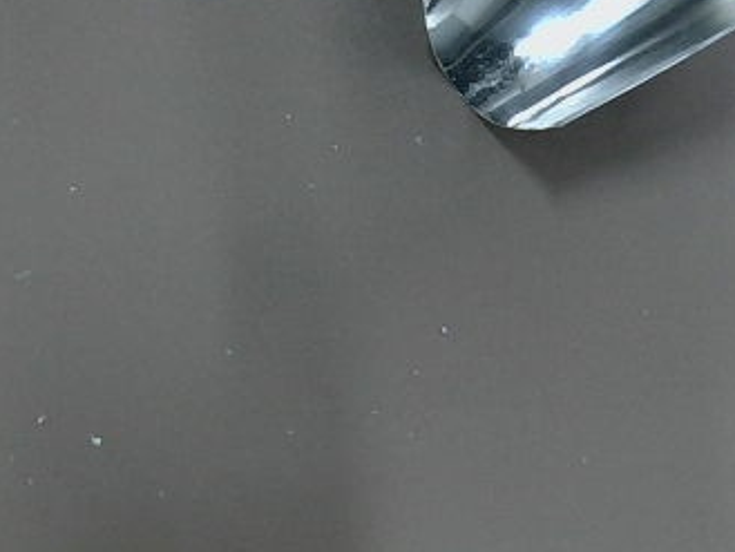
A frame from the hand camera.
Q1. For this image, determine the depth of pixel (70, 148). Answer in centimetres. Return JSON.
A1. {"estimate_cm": 35.1}

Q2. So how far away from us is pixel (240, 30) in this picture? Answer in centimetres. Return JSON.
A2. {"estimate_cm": 35.0}

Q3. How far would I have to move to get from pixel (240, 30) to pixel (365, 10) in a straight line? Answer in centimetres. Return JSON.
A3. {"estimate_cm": 4.2}

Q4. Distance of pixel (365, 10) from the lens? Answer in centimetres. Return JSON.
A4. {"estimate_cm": 34.6}

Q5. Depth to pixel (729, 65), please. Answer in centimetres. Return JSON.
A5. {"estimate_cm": 33.0}

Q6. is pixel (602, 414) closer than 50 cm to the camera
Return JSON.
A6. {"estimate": true}

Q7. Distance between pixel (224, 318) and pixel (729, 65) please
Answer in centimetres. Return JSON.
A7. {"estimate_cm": 18.3}

